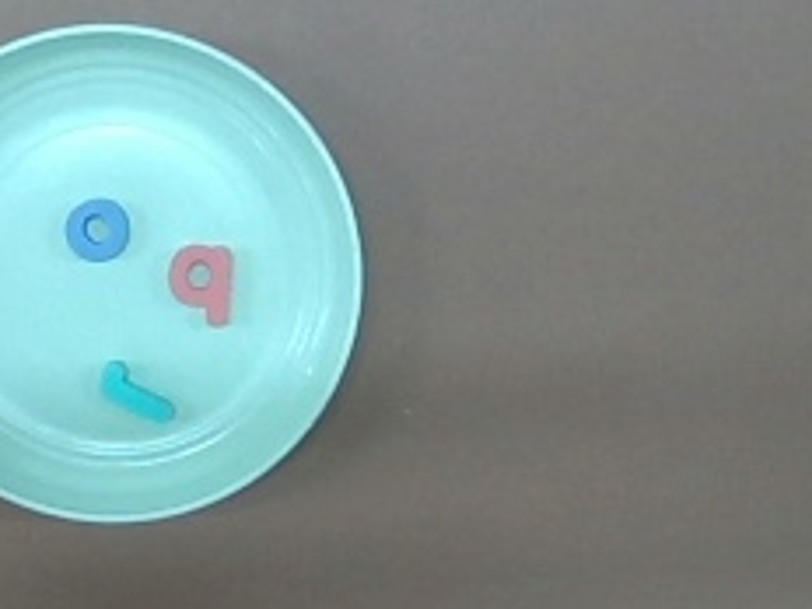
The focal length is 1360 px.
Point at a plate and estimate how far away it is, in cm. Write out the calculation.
Location: (110, 260)
Edges: (112, 26), (112, 519)
Size in the image = 519 - 26 = 493 px
Physical size: about 19.5 cm
Distance from the camera = focal length * physical size / size in the image = 1360 * 19.5 / 493 = 53.8 cm
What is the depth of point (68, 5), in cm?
53.9
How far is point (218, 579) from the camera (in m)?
0.578
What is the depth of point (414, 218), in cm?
55.4
